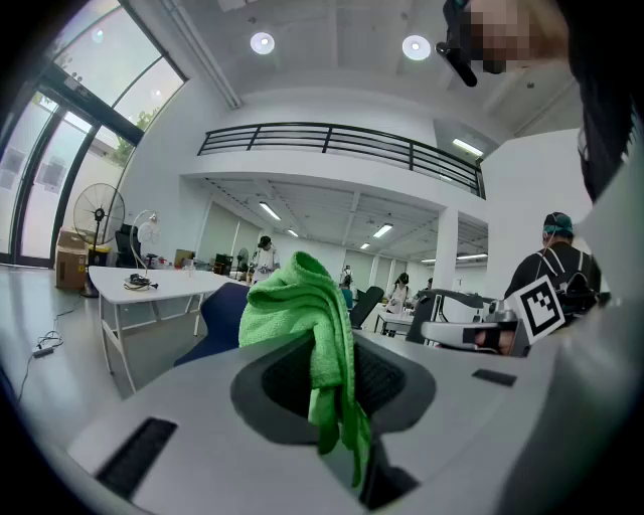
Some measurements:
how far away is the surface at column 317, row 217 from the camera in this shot 487.4 cm
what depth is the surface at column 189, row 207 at 304.3 cm
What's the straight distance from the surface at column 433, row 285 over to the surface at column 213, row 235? 570.0 cm
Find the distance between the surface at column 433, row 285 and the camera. 207.2 cm
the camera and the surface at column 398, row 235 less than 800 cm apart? yes
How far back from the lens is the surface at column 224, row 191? 393.8 cm
